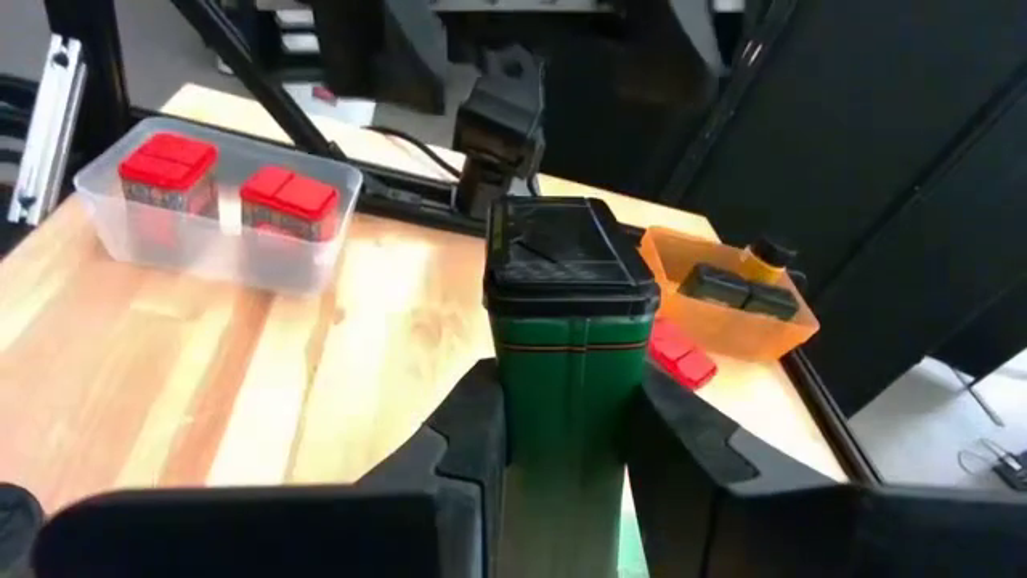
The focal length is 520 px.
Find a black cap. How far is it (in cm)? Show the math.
Position in the image: (767, 249)
Endpoints: (754, 242), (789, 261)
Span in pixels = sqrt((789 - 754)^2 + (261 - 242)^2) = 40 px
Physical span: about 4.1 cm
Depth = focal length * physical span / span in pixels = 520 * 4.1 / 40 = 53.3 cm
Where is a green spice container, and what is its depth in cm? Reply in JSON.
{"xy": [572, 291], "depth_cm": 8.9}
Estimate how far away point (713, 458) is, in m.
0.07
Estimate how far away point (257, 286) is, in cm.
42.9
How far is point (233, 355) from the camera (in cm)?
37.8
